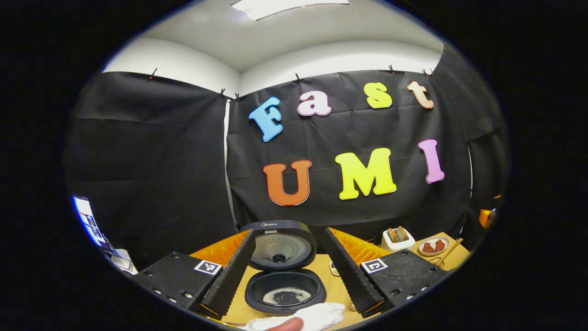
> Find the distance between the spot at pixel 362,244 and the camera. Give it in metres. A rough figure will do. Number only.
0.10
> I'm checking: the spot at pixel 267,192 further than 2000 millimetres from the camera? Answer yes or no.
No.
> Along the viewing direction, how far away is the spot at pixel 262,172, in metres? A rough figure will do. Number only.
0.93
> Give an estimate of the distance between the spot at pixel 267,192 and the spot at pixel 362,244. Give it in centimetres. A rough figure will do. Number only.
83
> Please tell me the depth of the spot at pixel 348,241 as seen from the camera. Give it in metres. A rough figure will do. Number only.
0.11
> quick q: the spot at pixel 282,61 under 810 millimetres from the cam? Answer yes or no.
No.
